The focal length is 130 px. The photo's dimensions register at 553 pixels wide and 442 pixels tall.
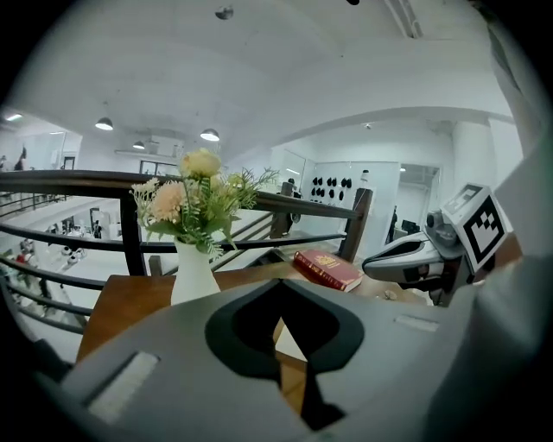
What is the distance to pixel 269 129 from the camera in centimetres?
255.0

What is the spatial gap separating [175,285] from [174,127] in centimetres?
543.8

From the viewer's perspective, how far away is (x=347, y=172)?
3.26 meters

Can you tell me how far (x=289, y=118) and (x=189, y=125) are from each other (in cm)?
347.2

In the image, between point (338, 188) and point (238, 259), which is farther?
point (338, 188)

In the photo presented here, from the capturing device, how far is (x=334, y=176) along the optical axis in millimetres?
3569

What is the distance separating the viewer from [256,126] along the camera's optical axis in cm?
299.5

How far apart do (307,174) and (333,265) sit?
12.736 ft

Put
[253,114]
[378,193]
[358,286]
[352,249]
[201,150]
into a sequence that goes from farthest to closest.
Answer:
[253,114], [378,193], [352,249], [358,286], [201,150]

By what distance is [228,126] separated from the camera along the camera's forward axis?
352.0 cm

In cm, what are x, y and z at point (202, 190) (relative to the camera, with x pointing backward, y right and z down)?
(-13.7, -8.8, -3.3)

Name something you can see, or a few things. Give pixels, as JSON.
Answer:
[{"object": "case", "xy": [289, 341]}]

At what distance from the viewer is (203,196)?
0.456ft

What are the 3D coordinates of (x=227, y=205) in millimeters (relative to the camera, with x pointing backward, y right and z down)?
(-169, -69, -17)

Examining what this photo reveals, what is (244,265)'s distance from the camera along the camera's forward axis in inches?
84.69

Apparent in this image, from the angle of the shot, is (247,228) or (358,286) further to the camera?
(247,228)

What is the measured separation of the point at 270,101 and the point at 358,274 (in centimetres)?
377.0

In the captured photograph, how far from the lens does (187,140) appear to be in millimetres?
3825
